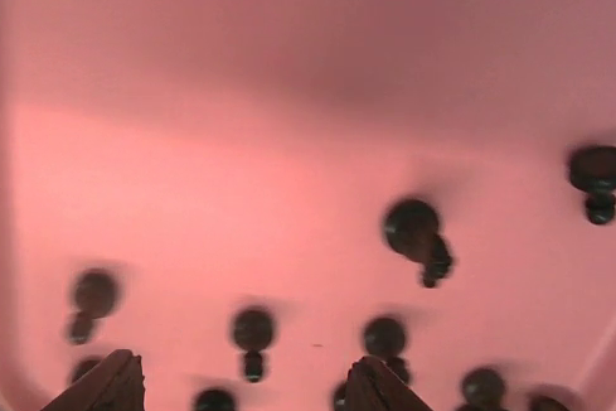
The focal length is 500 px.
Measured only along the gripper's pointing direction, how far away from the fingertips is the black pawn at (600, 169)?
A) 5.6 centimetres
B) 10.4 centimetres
A)

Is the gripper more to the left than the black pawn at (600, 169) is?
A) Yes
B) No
A)

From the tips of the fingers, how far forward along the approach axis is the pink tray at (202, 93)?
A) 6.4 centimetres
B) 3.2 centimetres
A)

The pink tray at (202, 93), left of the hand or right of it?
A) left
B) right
A)

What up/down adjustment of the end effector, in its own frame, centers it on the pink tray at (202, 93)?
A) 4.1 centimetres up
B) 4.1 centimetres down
A)

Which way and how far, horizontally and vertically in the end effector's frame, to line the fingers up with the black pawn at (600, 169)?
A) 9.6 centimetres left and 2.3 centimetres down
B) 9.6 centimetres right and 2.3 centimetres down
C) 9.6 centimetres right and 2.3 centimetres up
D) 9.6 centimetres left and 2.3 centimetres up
C)

